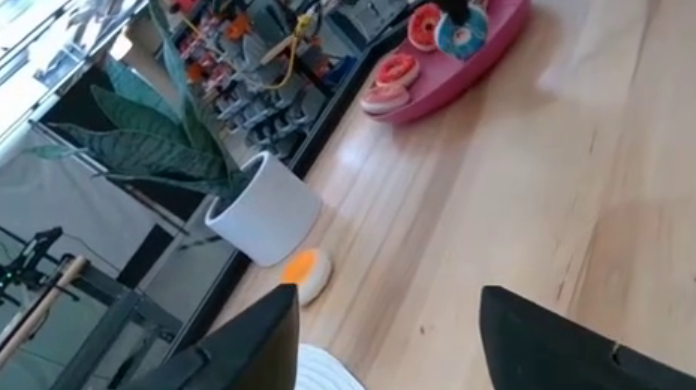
**Question:** Can you tell how far the point at (533, 317) is from the camera (millimetres)? Digits only.
**Answer:** 85

**Question:** Do you think the point at (575, 187) or the point at (81, 214) is closer to the camera?
**Answer:** point at (575, 187)

**Question:** What is the depth value of the point at (615, 91) (millimetres)? Digits only.
**Answer:** 283

**Question:** What depth does the camera see the point at (309, 233) at (millimetres)? Digits only.
**Answer:** 469

**Question:** distance camera the point at (677, 333)
Use millimetres. Digits only.
**Answer:** 168

**Question:** The point at (132, 195): more than 2300 mm from the lens or not?
**Answer:** Yes.

